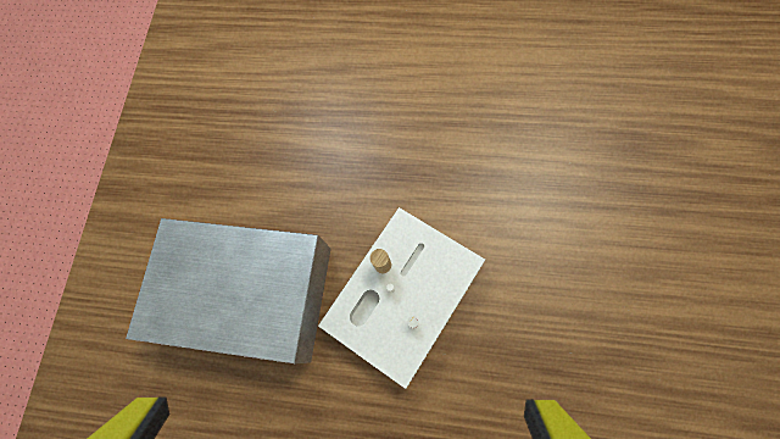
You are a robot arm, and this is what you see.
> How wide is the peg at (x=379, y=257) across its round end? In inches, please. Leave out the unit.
0.7
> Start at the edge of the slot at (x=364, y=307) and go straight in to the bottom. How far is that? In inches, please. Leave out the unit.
0.6
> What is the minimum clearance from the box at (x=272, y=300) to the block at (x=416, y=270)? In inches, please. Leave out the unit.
0.3
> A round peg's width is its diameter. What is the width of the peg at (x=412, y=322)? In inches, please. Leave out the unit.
0.4
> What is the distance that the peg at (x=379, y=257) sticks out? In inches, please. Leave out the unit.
1.5
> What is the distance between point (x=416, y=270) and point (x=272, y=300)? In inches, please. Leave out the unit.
6.0
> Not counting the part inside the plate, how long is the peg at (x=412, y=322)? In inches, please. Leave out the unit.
0.6
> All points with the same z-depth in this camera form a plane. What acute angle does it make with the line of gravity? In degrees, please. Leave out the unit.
72
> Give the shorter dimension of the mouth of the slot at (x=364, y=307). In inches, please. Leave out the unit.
0.8
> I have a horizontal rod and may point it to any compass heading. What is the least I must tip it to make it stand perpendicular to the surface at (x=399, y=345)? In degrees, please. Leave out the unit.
90
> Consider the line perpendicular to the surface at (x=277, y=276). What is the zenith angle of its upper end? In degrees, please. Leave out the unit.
0
